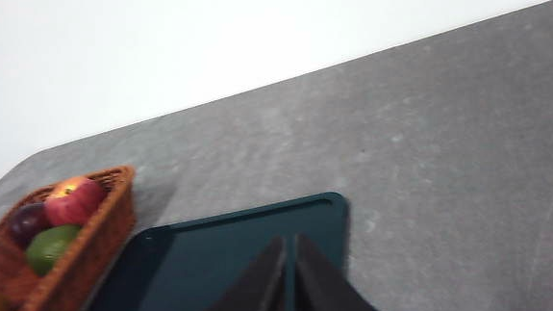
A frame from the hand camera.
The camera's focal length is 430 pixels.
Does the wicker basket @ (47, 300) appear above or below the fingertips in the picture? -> below
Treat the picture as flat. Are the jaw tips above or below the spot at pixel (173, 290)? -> above
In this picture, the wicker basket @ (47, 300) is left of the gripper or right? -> left
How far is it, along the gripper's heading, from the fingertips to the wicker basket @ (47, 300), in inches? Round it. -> about 9 inches
